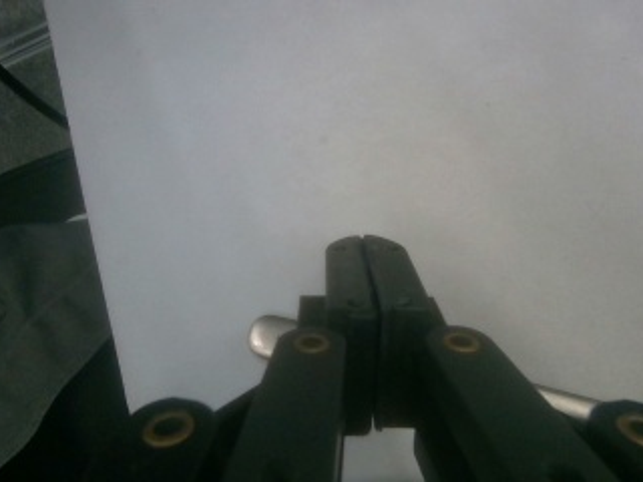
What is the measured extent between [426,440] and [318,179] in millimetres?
97

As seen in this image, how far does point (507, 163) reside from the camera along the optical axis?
139mm

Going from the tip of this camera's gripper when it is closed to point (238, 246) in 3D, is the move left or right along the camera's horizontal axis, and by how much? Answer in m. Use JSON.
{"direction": "left", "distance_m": 0.037}

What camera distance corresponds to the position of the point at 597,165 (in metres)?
0.14

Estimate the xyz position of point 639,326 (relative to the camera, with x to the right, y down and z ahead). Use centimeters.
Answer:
(8.7, 2.3, 11.9)

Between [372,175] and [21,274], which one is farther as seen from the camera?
[21,274]

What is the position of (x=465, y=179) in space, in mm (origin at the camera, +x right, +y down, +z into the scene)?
(46, -20, 140)

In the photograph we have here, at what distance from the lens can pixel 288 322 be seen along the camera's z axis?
0.433ft

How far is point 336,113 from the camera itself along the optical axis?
155 millimetres

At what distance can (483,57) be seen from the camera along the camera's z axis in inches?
6.03

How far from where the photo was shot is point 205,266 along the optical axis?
0.471 feet

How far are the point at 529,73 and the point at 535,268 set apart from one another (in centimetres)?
6.9

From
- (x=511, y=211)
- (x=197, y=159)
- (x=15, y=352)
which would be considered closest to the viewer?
(x=511, y=211)

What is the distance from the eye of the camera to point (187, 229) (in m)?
0.15

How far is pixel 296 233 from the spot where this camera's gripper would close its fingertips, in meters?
0.04

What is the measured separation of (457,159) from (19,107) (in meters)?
0.95

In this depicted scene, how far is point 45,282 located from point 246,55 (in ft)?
0.46

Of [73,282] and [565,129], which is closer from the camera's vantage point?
[565,129]

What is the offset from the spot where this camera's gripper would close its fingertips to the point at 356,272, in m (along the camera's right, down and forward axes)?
(-0.002, 0.000, -0.024)

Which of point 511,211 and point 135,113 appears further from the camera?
point 135,113

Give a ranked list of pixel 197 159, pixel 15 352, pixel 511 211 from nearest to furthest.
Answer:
pixel 511 211 → pixel 197 159 → pixel 15 352

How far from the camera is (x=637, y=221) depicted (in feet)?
0.42

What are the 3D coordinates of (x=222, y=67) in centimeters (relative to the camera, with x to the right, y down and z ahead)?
(-3.9, -6.8, 17.0)

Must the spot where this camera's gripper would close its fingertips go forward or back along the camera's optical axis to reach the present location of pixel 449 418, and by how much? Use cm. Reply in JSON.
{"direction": "back", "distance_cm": 5.4}

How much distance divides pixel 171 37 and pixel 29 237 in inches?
4.92

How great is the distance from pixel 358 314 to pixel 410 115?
0.10 metres

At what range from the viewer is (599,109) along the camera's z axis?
0.461 feet
